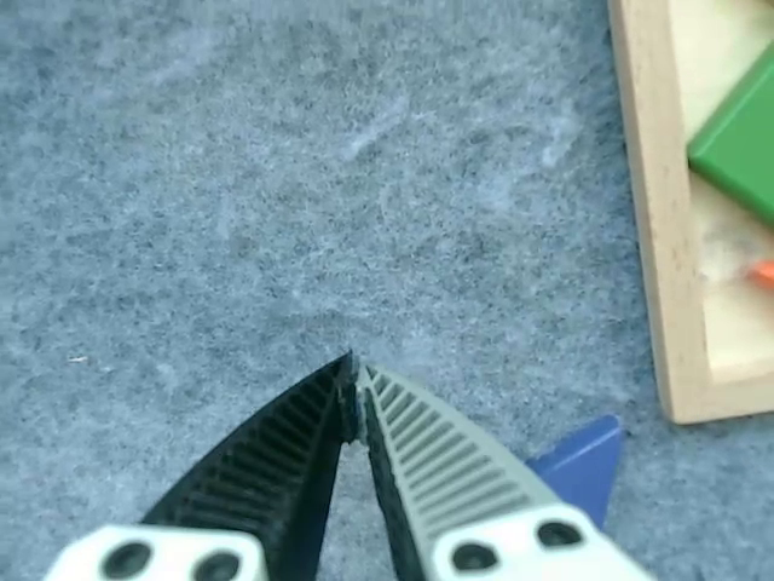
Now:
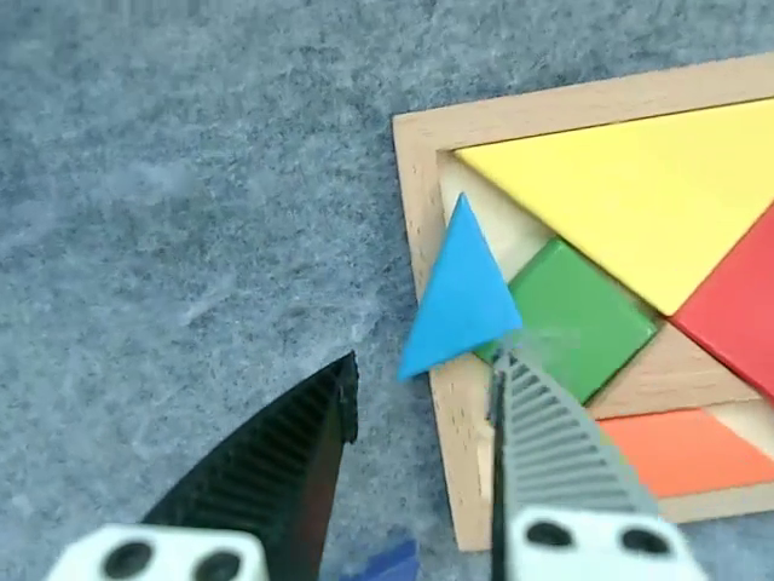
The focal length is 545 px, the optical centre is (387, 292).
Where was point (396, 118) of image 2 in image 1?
out of view
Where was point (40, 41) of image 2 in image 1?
out of view
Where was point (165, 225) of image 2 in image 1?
[332, 42]
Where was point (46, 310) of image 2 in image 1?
[198, 154]
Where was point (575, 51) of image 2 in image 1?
out of view
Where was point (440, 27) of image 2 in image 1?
out of view
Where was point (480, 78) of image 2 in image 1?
out of view
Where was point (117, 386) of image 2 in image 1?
[274, 239]
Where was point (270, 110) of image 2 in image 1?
out of view
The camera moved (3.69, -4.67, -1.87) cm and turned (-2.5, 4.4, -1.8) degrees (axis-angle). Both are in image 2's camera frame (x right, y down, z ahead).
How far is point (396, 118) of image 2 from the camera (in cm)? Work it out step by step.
Match in image 1: out of view, so can't triangulate
Estimated depth ≈ 12.9 cm
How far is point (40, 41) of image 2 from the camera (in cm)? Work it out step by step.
Match in image 1: out of view, so can't triangulate
Estimated depth ≈ 13.2 cm
